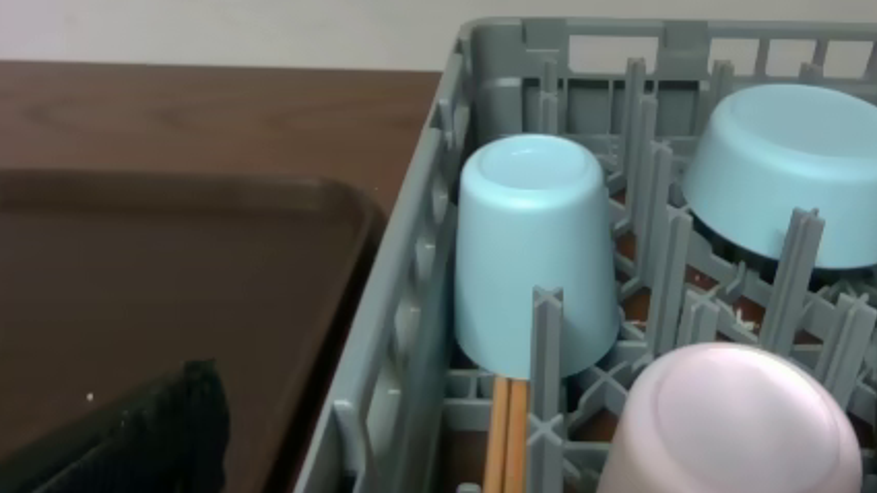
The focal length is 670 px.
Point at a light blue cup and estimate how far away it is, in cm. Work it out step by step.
Location: (535, 229)
Opposite edges: (457, 256), (611, 256)
Size in pixels = 611 - 457 = 154 px
True size ≈ 6.3 cm
Depth = focal length · true size / size in pixels = 670 · 6.3 / 154 = 27.4 cm
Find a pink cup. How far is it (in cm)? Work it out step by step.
Location: (733, 469)
Opposite edges: (613, 442), (855, 442)
Size in pixels = 855 - 613 = 242 px
True size ≈ 5.8 cm
Depth = focal length · true size / size in pixels = 670 · 5.8 / 242 = 16.1 cm
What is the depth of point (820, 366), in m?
0.263
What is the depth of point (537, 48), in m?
0.448
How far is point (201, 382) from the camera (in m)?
0.090
